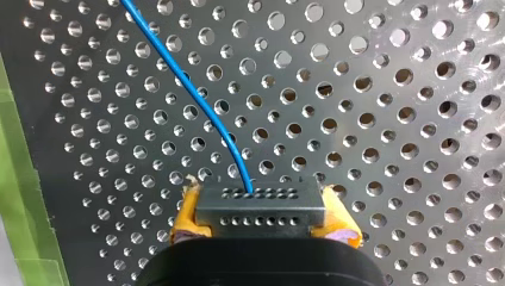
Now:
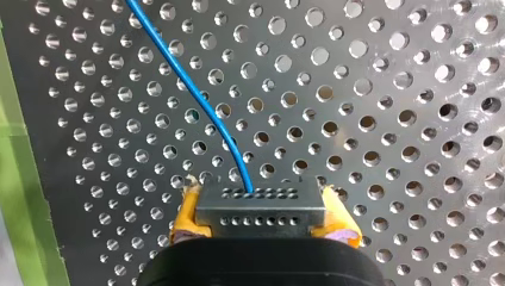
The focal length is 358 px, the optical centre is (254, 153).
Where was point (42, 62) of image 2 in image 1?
[37, 57]
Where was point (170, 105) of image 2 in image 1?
[168, 101]
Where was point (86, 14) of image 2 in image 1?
[81, 8]
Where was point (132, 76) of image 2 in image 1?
[130, 72]
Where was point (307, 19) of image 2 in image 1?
[307, 14]
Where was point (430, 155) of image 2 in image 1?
[429, 152]
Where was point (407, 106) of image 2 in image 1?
[407, 103]
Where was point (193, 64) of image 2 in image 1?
[191, 60]
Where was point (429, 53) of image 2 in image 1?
[430, 49]
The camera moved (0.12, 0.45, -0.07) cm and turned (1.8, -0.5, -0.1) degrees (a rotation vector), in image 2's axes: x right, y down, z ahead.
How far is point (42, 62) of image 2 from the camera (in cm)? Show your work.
Same point in image 1: (37, 57)
Lens distortion: small
Without the rotation = (37, 57) rotated by (-1.8, 0.5, 0.1) degrees = (43, 69)
Disparity in y = 69 − 62 = 7 px, too small to triangulate
Estimated depth ≈ 23.1 cm
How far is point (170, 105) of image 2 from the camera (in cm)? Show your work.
Same point in image 1: (168, 101)
Lens distortion: small
Without the rotation = (168, 101) rotated by (-1.8, 0.5, 0.1) degrees = (172, 112)
Disparity in y = 112 − 105 = 7 px, too small to triangulate
Estimated depth ≈ 22.0 cm
